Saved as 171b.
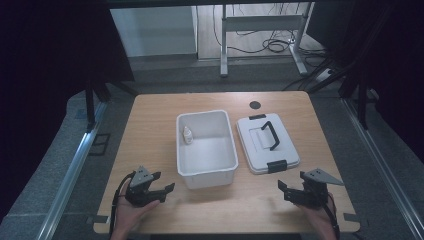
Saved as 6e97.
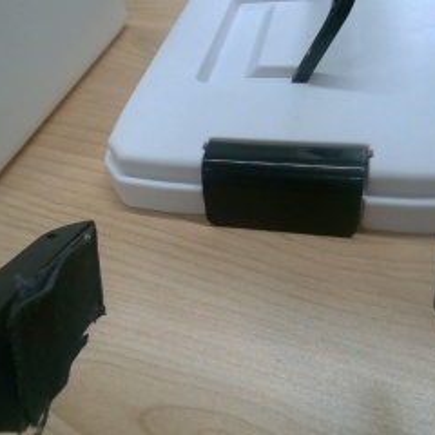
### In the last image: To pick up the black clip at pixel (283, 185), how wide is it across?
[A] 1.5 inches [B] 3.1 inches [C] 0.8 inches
A

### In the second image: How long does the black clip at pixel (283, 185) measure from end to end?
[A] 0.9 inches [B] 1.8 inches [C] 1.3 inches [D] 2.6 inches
D

